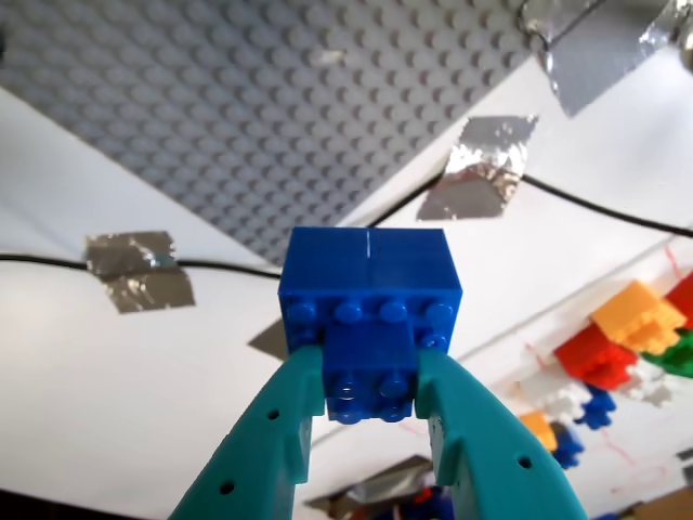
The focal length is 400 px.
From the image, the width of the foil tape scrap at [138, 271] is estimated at 3 centimeters.
